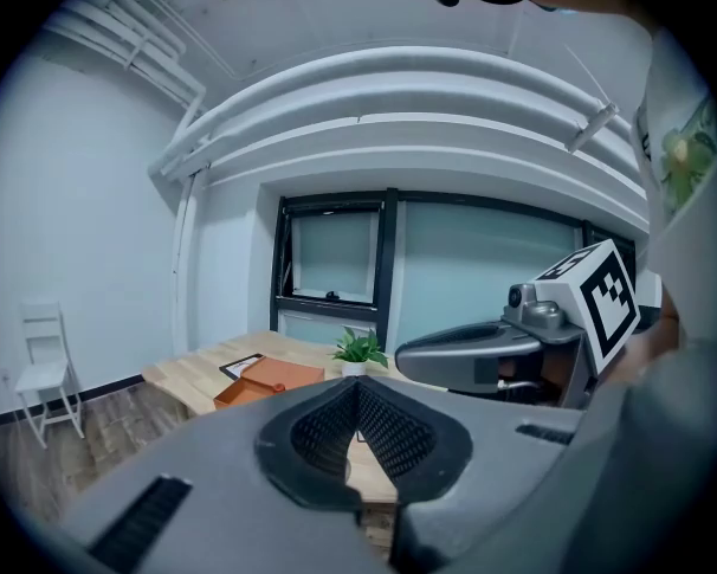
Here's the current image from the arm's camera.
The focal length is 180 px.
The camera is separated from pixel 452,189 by 1.083 m.
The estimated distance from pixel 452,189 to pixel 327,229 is 1.006 m.
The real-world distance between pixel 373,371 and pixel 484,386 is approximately 0.688 m.
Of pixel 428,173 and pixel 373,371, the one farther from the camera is pixel 428,173.
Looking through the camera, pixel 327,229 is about 1.452 m away.
